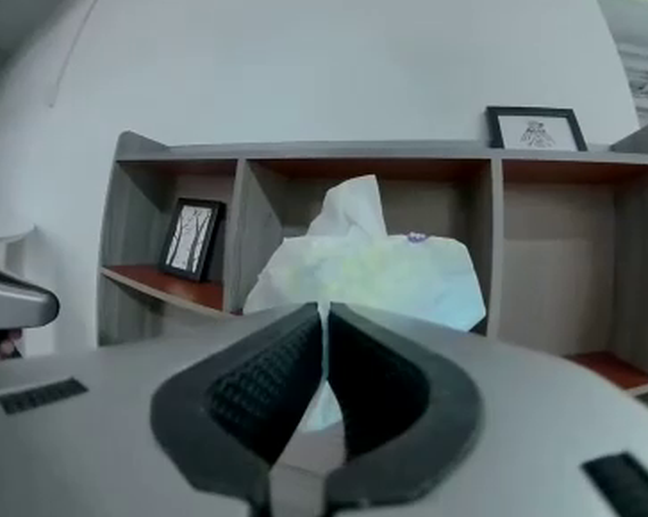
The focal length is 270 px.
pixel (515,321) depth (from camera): 0.362 m
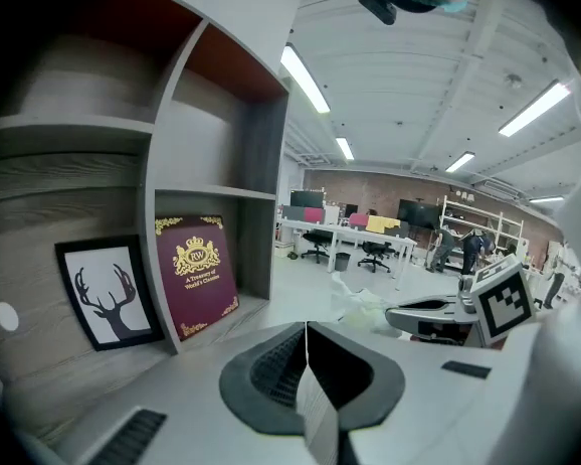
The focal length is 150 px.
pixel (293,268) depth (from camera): 2.532 m
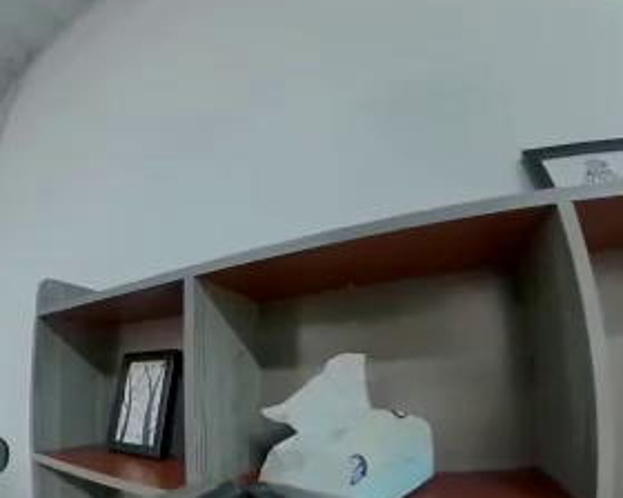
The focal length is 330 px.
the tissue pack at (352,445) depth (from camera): 0.202 m
